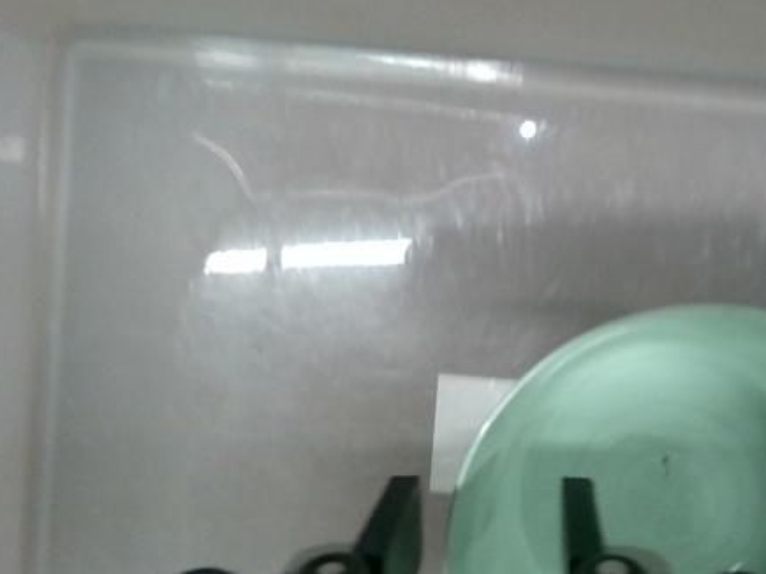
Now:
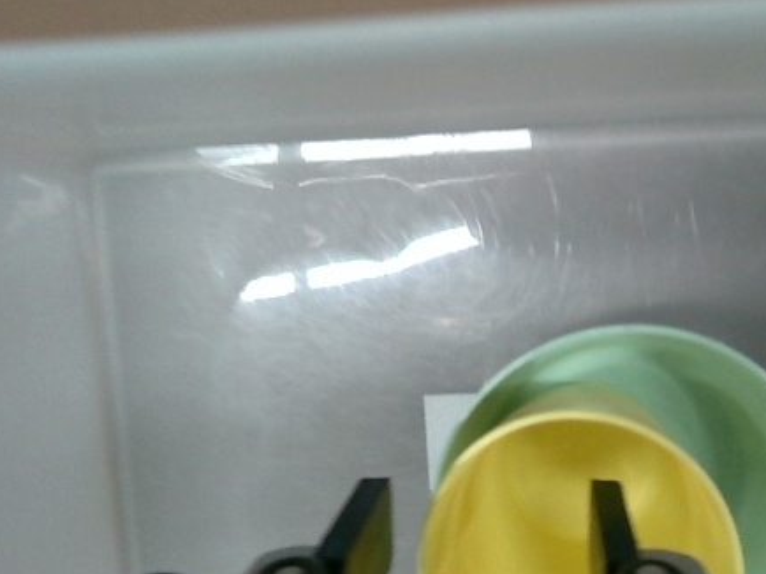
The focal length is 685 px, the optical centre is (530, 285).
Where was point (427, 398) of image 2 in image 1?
[442, 378]
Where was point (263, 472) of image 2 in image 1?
[225, 446]
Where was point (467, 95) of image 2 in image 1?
[554, 10]
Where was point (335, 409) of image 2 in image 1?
[326, 379]
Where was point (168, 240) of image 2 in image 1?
[151, 148]
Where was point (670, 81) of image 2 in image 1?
out of view
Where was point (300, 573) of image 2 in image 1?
on the gripper
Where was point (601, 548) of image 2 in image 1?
on the gripper
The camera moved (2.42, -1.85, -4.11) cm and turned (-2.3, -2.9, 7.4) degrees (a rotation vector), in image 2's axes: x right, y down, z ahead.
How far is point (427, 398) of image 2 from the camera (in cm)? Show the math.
In image 1: (442, 378)
Lens distortion: small
Without the rotation = (442, 378) rotated by (2.3, 2.9, -7.4) degrees = (488, 358)
Disparity in x = 488 − 427 = 61 px
Pixels from centre = 488 − 530 = -42 px
Depth = (focal length × move right − pixels from centre × move ahead) ÷ disparity = (685 × 2.42 − (-42) × (-4.11)) ÷ 61 = (1657.7 − 172.62) ÷ 61 = 1485.08 ÷ 61 = 24.3 cm
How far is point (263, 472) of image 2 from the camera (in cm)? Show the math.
In image 1: (225, 446)
Lens distortion: small
Without the rotation = (225, 446) rotated by (2.3, 2.9, -7.4) degrees = (289, 449)
Disparity in x = 289 − 263 = 26 px
Pixels from centre = 289 − 530 = -241 px
Depth = (focal length × move right − pixels from centre × move ahead) ÷ disparity = (685 × 2.42 − (-241) × (-4.11)) ÷ 26 = (1657.7 − 990.51) ÷ 26 = 667.19 ÷ 26 = 25.7 cm
